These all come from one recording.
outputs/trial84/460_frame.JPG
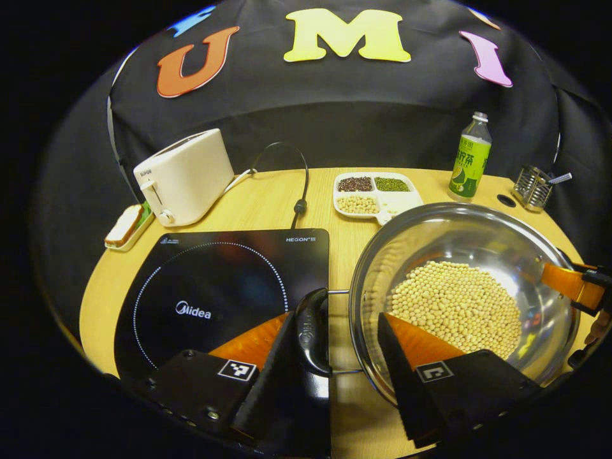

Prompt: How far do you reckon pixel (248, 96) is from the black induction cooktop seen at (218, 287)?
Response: That's roughly 0.554m.

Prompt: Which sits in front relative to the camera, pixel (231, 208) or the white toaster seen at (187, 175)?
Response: It's the white toaster seen at (187, 175).

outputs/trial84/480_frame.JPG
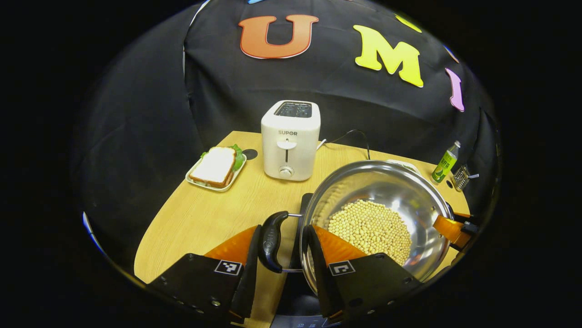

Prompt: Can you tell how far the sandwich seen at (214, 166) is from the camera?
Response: About 0.312m.

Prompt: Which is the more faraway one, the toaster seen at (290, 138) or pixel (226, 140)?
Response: Farther: pixel (226, 140)

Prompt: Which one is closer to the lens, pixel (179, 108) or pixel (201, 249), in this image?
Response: pixel (201, 249)

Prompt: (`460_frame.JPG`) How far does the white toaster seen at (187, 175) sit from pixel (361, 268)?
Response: It's about 0.336m.

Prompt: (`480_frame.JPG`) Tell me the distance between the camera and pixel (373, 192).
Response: Estimated at 0.223m.

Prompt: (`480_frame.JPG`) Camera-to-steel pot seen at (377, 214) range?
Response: I'd estimate 0.204m.

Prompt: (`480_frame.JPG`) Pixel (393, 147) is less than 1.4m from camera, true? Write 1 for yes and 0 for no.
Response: 1

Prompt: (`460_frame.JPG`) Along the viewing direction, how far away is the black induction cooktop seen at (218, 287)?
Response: 0.180m, roughly.

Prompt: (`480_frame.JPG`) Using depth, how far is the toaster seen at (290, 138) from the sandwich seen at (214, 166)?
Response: I get 0.194m.

